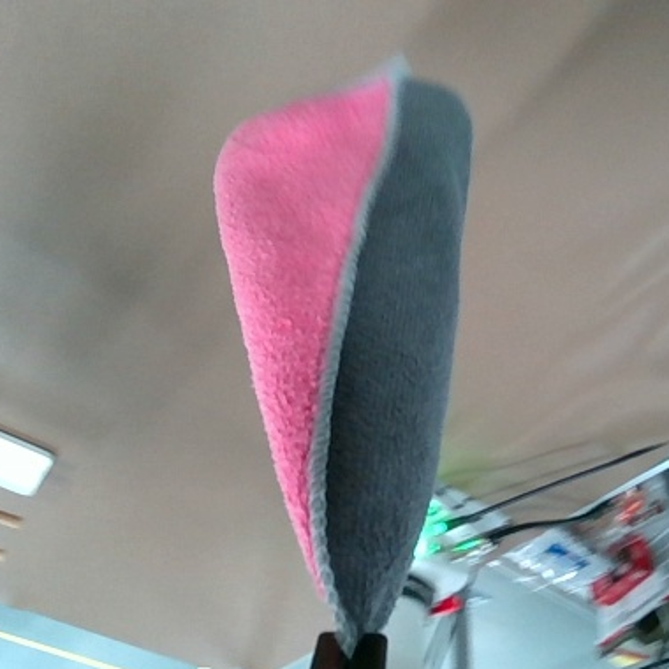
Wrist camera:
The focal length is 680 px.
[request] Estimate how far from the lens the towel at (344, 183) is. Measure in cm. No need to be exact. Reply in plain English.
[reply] The towel at (344, 183) has a depth from the camera of 19 centimetres.
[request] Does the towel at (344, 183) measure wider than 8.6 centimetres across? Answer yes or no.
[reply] no
